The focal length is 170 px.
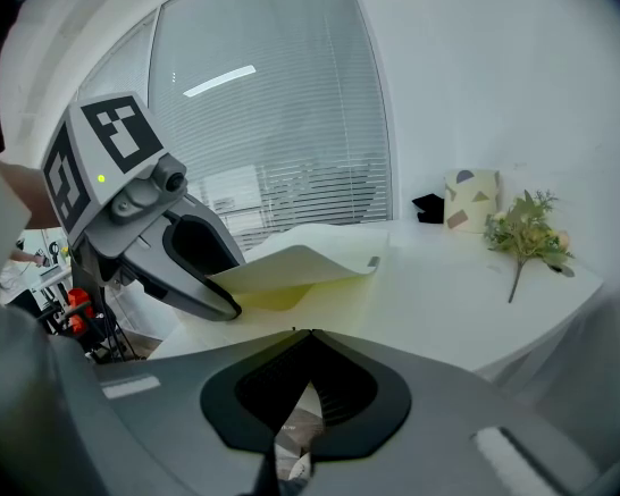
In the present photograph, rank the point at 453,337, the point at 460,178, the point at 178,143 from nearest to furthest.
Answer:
the point at 453,337 → the point at 460,178 → the point at 178,143

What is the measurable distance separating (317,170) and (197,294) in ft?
2.06

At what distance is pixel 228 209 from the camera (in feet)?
2.30

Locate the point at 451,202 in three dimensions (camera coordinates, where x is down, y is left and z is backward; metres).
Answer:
(-0.141, -0.436, -0.429)

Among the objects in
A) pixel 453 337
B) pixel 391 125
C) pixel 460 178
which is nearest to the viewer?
pixel 453 337

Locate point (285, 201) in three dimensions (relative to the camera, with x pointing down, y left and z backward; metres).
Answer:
(-0.188, 0.099, -0.674)

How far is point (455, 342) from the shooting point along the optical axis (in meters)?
0.13

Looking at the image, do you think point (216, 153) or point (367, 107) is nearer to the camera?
point (367, 107)

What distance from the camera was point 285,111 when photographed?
556mm

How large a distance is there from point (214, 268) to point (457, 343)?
10.38 inches

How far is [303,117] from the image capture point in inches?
22.07

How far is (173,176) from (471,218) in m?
0.63

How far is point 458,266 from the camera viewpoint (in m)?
0.26

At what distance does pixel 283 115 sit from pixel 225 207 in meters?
0.45

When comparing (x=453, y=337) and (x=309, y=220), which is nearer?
(x=453, y=337)

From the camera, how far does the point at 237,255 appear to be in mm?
166

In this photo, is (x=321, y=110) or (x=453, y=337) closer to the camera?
(x=453, y=337)

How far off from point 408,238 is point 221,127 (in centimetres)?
80.8

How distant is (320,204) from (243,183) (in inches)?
13.09

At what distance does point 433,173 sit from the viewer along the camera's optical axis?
1.790 feet

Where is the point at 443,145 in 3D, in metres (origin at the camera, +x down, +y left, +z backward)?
(-0.400, -0.517, -0.503)

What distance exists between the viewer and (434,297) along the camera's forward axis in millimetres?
204

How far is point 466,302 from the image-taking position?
0.18 m
